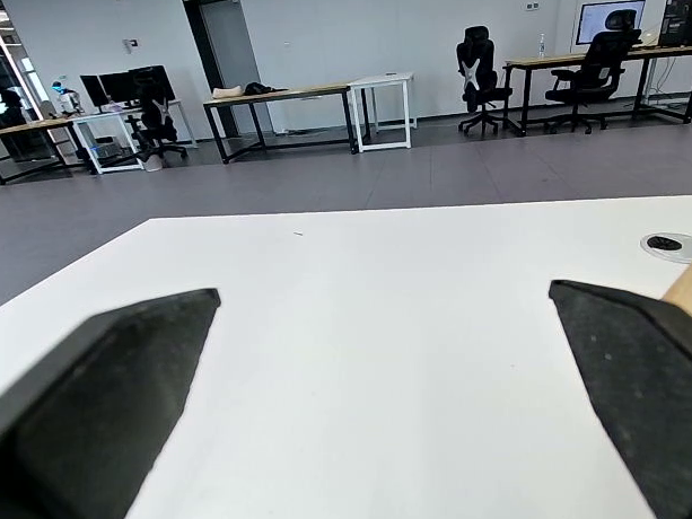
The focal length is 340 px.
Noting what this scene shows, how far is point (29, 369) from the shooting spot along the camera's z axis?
2.11 inches

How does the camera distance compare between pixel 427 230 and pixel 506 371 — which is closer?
pixel 506 371

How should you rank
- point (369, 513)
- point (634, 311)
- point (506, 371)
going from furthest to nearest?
point (506, 371) > point (369, 513) > point (634, 311)

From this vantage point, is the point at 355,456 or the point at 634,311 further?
the point at 355,456

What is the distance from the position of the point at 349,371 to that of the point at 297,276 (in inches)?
6.45

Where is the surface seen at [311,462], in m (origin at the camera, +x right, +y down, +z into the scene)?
(-0.020, 0.119, 0.195)

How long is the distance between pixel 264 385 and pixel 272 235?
291mm

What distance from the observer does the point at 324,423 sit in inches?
8.51

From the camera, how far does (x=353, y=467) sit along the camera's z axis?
0.616 ft

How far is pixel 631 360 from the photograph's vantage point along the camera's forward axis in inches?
2.46

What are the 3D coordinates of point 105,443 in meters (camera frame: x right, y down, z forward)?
(-0.037, 0.029, 0.054)

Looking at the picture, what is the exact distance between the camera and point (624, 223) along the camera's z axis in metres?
0.381

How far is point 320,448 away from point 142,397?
16.5 cm

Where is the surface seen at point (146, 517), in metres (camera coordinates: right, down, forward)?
(-0.108, 0.139, 0.182)

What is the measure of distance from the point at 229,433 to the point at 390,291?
7.31 inches

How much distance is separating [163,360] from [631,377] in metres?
0.094

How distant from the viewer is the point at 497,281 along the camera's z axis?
32.4 cm

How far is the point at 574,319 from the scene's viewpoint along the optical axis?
8.2cm

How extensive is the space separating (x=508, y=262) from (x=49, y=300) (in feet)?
1.799

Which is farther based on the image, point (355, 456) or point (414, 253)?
point (414, 253)

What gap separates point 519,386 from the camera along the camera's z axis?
215 mm

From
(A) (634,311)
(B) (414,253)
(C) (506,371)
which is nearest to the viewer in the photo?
(A) (634,311)

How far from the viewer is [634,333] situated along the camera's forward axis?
6.2 centimetres
